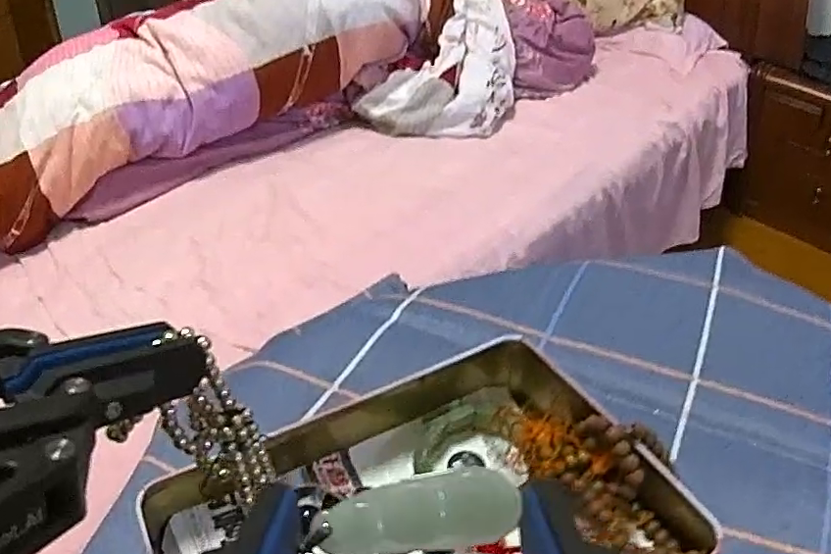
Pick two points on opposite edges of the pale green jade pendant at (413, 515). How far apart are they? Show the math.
True span: about 1.5 cm
Endpoints: (408, 479), (418, 550)
Apparent span = sqrt((418 - 408)^2 + (550 - 479)^2) = 72 px
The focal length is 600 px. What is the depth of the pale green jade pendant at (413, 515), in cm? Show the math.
Distance from the camera = focal length * true span / apparent span = 600 * 1.5 / 72 = 12.5 cm
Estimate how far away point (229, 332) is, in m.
0.62
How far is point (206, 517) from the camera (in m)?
0.26
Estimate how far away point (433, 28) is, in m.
1.03
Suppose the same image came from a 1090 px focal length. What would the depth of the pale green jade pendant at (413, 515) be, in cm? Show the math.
Distance from the camera = focal length * true span / apparent span = 1090 * 1.5 / 72 = 22.7 cm
